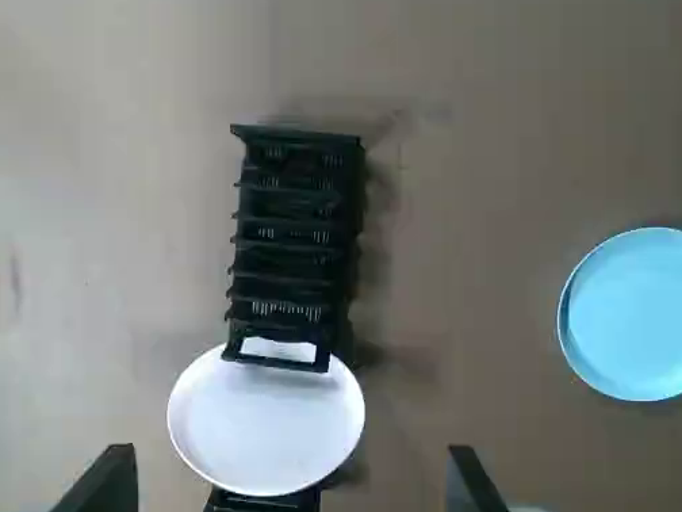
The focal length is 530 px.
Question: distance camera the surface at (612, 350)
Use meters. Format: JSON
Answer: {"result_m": 0.574}

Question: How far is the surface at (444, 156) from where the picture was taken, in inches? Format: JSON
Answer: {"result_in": 21.8}

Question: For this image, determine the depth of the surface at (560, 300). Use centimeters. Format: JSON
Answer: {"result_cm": 55.9}

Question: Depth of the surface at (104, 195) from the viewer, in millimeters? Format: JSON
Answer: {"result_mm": 568}

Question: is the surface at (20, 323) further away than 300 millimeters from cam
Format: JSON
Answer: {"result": true}

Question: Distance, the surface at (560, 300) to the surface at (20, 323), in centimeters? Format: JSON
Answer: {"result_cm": 60.5}

